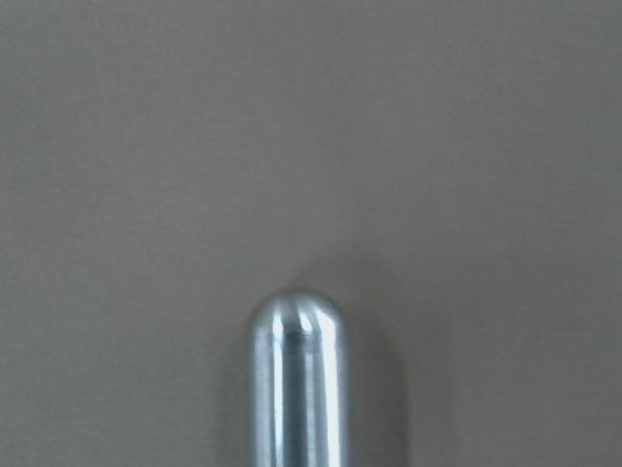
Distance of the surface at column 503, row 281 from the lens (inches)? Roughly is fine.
Roughly 7 in.

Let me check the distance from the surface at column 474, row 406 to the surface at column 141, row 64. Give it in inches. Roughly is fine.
Roughly 5 in.

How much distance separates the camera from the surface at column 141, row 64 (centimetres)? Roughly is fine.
Roughly 18 cm.

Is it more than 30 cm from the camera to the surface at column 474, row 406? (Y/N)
N.

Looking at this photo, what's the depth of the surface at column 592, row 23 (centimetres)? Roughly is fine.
Roughly 17 cm.

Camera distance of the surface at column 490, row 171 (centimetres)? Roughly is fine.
Roughly 17 cm.

